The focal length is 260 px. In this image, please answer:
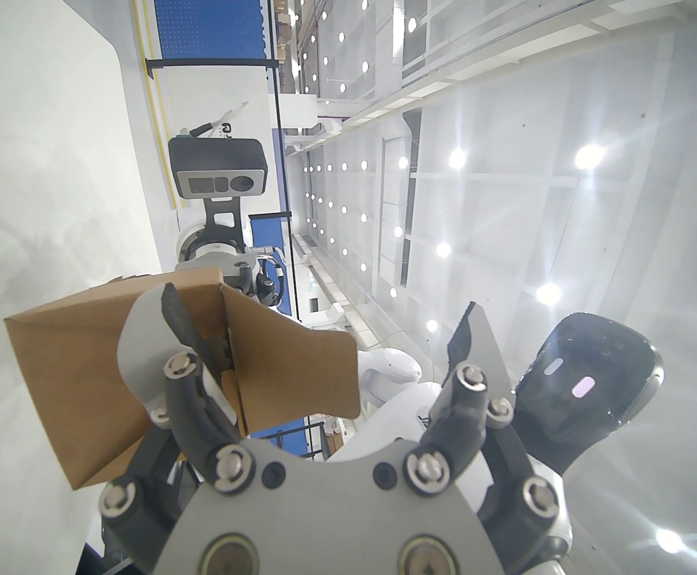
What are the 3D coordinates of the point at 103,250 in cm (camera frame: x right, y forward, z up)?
(-35.2, 38.3, 6.5)

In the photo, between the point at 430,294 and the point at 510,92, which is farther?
the point at 430,294

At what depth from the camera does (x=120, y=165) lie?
17.57 inches

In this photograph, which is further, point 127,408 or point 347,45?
point 347,45

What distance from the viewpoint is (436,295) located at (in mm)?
5039

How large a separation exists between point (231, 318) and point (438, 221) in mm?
5239

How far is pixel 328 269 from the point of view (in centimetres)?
778.9

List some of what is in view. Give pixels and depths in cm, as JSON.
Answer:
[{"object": "carton", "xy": [70, 369], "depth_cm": 10.1}]

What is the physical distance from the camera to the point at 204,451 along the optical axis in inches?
2.39

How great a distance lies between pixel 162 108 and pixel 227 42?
33.43 inches

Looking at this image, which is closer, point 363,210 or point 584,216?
point 584,216

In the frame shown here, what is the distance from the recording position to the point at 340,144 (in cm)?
701.0

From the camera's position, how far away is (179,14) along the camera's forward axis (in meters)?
2.052

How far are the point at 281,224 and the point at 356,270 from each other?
4.498 meters

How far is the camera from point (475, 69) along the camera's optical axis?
3399mm

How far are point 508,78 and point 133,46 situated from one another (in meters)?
4.400

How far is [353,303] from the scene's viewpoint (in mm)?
7243

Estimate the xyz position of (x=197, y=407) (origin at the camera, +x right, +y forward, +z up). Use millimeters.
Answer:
(-36, 68, -31)
